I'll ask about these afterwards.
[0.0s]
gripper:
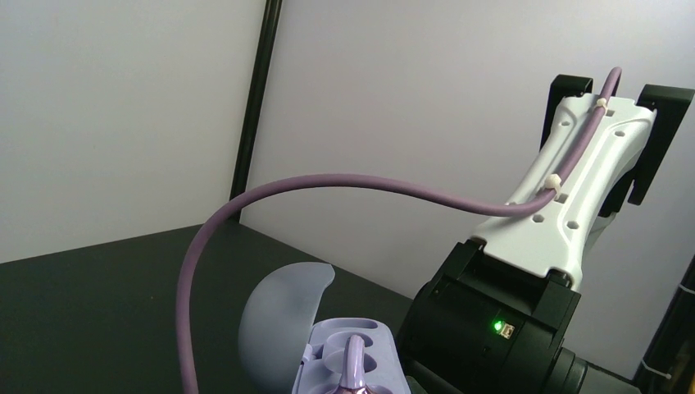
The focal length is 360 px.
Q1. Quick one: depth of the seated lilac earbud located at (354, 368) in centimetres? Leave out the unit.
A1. 8.3

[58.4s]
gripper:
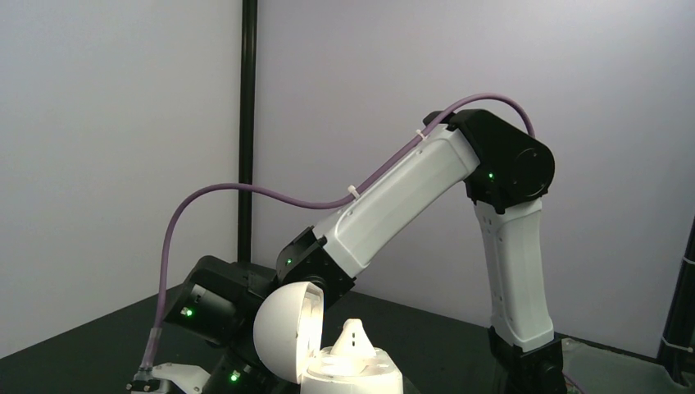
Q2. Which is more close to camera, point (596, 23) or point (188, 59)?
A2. point (596, 23)

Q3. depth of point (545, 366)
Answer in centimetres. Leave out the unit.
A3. 43.8

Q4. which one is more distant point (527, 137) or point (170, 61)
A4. point (170, 61)

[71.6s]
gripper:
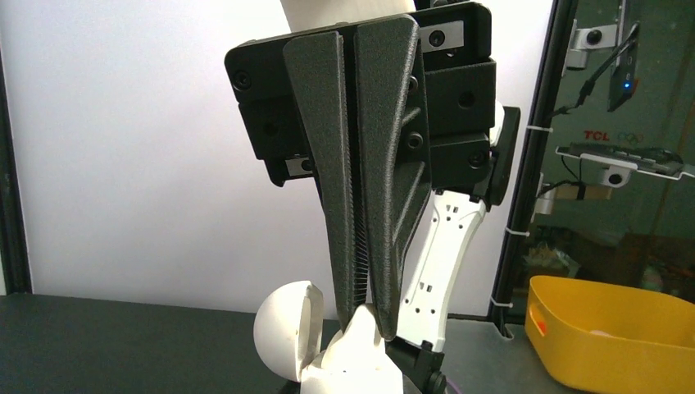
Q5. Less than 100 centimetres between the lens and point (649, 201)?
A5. nope

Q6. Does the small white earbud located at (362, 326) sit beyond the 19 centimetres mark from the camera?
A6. nope

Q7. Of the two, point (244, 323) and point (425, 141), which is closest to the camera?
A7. point (425, 141)

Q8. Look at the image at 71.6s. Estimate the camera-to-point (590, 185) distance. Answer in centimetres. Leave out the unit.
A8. 73.5

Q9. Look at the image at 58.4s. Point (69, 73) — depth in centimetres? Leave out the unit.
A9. 61.0

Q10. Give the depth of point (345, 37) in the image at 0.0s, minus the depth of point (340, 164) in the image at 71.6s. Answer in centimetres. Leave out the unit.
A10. 76.2

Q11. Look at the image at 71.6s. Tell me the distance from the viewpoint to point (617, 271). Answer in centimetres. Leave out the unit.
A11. 276.7

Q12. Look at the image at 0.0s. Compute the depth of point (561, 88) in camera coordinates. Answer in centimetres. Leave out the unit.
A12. 29.0

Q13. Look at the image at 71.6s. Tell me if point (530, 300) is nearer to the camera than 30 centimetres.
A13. nope

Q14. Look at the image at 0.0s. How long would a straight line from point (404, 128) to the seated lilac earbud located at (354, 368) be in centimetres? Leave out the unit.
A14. 78.0

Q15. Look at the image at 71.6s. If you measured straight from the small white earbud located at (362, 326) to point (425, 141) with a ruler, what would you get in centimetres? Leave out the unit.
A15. 7.6

